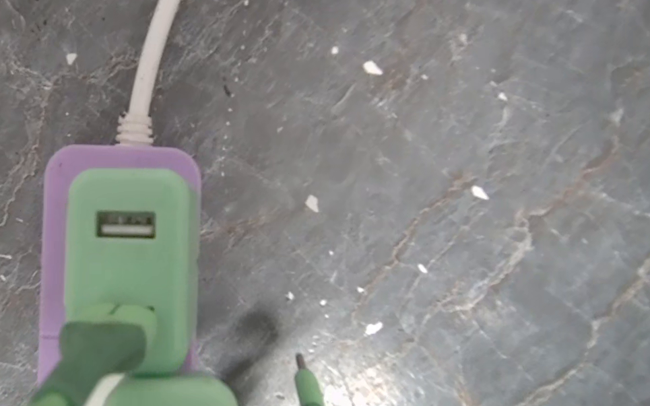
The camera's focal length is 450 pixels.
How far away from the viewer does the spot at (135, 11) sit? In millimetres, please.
157 mm
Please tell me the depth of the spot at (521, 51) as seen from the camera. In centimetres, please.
19.4 cm
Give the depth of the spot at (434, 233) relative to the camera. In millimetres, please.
184 mm
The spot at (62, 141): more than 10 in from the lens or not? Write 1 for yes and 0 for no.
0
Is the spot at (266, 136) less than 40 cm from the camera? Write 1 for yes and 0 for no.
1
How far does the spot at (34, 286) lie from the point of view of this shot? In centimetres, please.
14.5 cm
